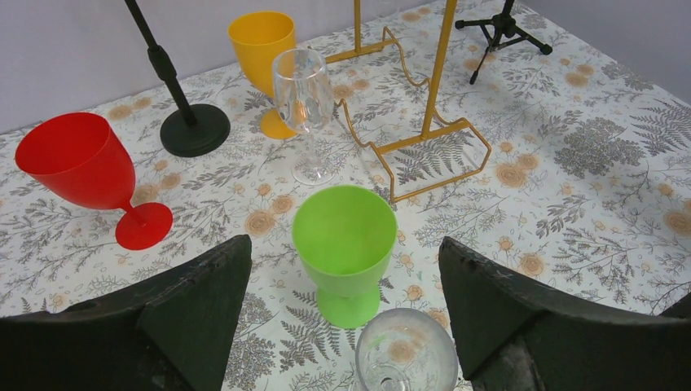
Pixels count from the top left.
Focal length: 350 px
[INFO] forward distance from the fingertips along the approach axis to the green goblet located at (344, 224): 4.5 in
